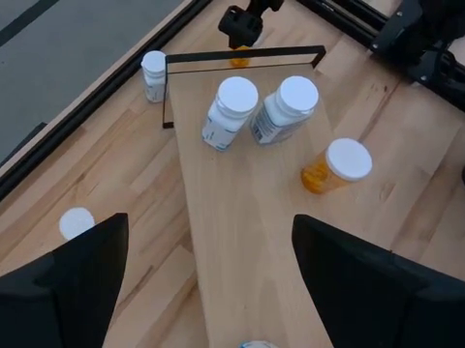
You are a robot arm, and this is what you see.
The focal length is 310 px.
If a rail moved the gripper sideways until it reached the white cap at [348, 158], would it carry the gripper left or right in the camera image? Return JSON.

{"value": "right"}

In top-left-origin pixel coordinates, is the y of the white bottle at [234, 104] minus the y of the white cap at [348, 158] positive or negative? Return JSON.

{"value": "negative"}

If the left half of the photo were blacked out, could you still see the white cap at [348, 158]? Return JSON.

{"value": "yes"}

